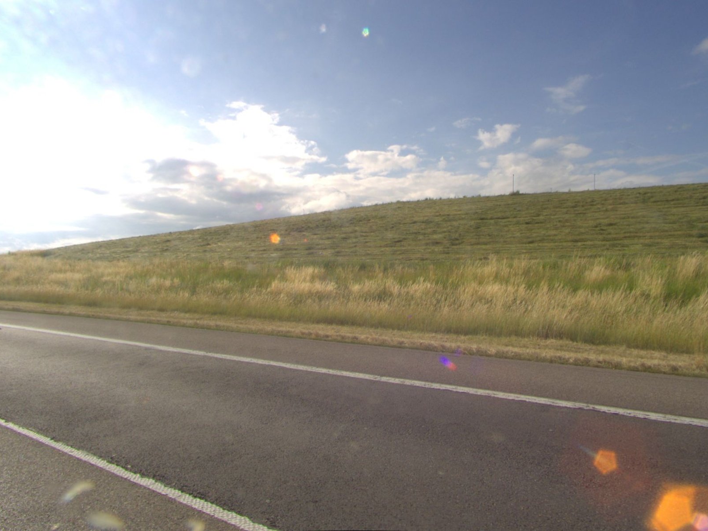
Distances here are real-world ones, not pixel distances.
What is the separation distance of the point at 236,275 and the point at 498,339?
22203mm

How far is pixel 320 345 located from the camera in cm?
985

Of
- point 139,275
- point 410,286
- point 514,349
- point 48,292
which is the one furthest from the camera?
point 139,275

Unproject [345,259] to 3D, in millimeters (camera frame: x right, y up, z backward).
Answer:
(-680, 451, -35100)

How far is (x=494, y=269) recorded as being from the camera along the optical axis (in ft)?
64.6

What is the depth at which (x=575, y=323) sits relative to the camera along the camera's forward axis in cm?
1077

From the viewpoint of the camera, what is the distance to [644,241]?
94.1 feet

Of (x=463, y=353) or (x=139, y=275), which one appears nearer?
(x=463, y=353)

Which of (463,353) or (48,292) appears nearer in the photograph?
(463,353)

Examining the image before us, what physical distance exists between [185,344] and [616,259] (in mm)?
20799

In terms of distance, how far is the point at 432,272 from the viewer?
25391 millimetres

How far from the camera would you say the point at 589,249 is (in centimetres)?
2839

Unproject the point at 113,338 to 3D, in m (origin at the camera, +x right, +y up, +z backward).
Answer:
(-5.94, -1.73, -10.70)

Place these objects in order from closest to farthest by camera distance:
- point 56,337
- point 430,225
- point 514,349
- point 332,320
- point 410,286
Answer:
point 514,349
point 56,337
point 332,320
point 410,286
point 430,225

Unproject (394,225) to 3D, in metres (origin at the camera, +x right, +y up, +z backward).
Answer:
(5.13, 4.74, -54.43)

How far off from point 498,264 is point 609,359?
16.1 meters

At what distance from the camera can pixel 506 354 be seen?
337 inches

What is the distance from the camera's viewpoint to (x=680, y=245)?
1038 inches

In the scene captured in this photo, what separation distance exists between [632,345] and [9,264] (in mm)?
62322

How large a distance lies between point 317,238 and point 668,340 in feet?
137

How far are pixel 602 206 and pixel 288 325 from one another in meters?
47.5

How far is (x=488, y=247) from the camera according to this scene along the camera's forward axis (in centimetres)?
3305

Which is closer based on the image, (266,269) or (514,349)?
(514,349)
